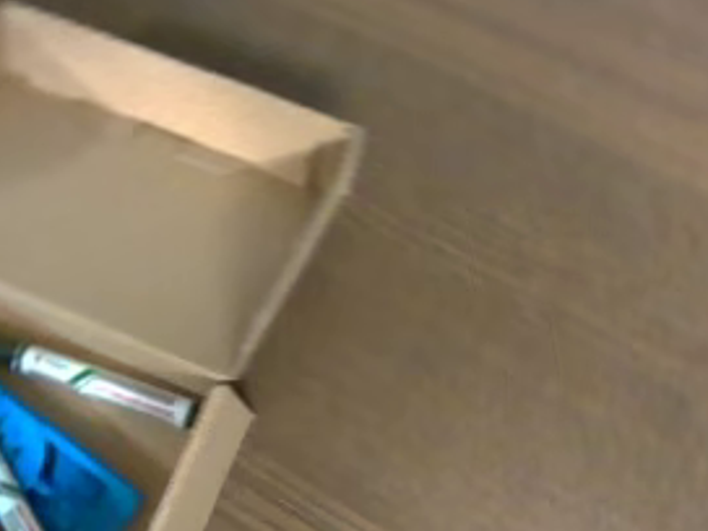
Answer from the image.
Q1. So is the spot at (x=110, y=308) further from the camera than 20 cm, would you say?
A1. Yes

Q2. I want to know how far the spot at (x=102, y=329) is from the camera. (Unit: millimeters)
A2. Somewhere near 348 mm.

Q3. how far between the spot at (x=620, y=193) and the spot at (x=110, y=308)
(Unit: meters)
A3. Just about 0.275 m.

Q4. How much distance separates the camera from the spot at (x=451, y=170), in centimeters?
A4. 47.1 cm or so.

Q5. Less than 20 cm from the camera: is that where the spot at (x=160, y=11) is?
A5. No

